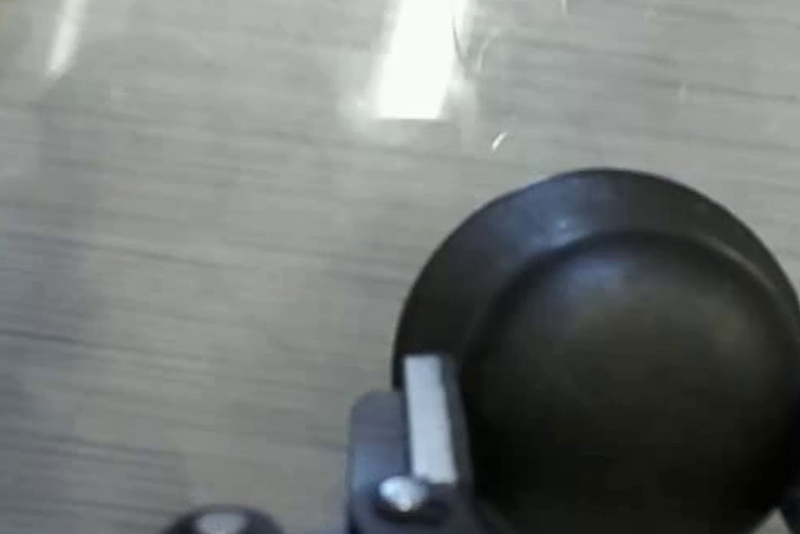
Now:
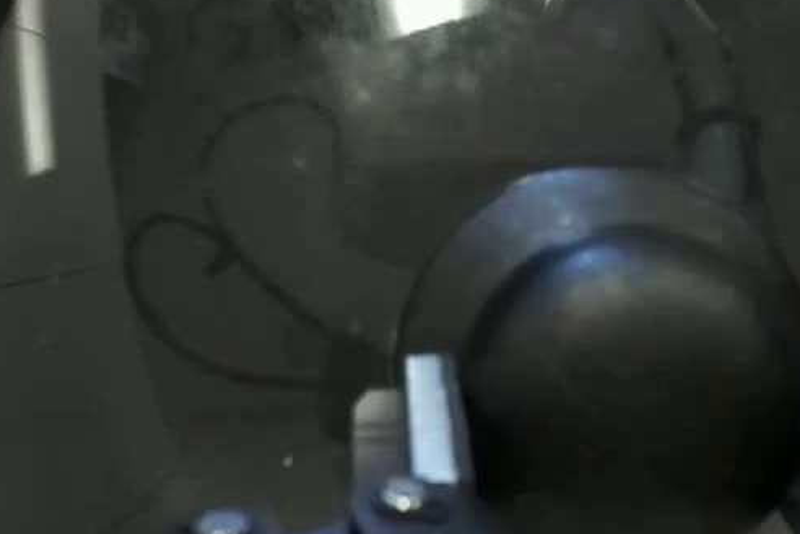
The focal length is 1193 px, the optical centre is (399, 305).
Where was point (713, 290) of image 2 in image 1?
moved
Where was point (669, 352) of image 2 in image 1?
moved
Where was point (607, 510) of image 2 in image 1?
moved
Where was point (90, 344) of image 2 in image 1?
out of view
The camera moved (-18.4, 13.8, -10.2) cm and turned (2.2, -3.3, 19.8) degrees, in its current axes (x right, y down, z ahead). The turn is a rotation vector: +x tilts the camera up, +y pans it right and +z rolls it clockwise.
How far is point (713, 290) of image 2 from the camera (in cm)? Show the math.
Match in image 1: it moved, so can't triangulate
Estimated depth ≈ 15.7 cm
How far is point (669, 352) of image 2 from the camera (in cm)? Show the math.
Match in image 1: it moved, so can't triangulate
Estimated depth ≈ 15.6 cm
